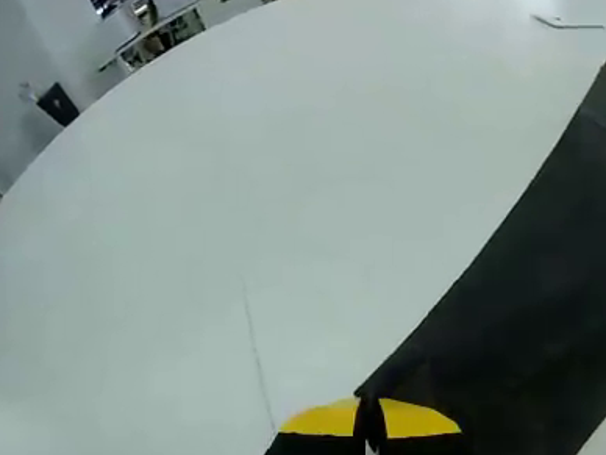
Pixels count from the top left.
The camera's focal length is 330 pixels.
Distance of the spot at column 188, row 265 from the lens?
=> 22.8 cm
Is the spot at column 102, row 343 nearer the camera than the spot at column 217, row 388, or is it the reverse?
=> the spot at column 217, row 388
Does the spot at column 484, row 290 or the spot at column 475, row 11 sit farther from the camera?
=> the spot at column 475, row 11
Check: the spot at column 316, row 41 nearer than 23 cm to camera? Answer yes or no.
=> no
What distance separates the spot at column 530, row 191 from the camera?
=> 16.6 cm
